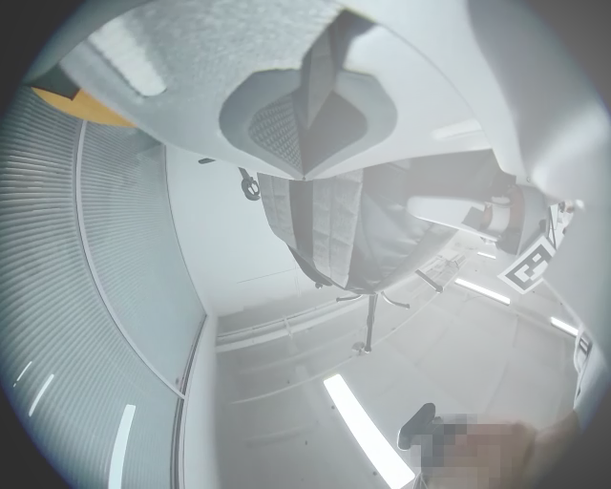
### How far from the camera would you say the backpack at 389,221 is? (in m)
0.15 m

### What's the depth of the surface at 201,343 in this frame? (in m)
1.14 m

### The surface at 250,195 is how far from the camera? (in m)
1.07 m

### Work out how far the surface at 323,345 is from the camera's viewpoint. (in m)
1.96 m

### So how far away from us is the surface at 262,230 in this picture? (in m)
1.78 m

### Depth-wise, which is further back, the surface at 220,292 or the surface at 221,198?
the surface at 220,292

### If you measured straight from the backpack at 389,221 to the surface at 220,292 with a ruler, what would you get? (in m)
2.11 m

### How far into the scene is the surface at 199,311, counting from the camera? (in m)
1.38 m

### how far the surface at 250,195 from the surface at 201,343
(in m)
1.54 m

